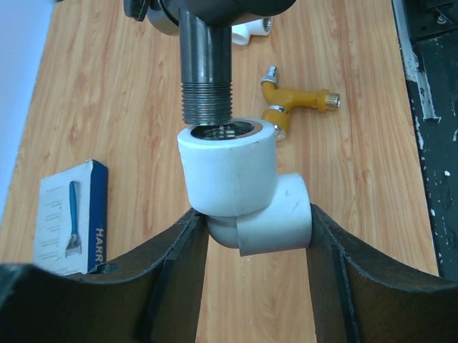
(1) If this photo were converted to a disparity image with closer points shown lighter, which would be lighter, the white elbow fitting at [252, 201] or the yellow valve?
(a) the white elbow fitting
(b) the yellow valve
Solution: a
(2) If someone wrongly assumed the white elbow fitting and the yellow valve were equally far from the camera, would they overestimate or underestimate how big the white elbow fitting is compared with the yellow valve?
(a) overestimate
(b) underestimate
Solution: a
